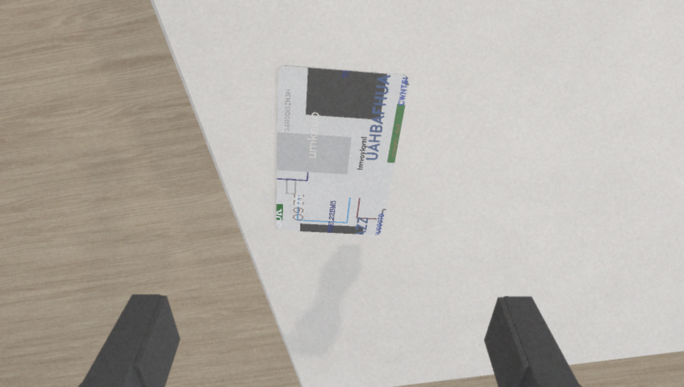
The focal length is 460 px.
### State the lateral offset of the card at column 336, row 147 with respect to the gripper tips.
About 0.1 cm to the right.

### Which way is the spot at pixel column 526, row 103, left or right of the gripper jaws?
Looks like right.

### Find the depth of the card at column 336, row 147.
20.6 cm, roughly.

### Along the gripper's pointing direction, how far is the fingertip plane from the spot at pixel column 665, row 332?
9.6 cm from the fingertips.

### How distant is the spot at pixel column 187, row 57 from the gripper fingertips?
About 11.8 cm.

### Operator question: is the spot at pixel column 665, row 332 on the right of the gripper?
Yep.

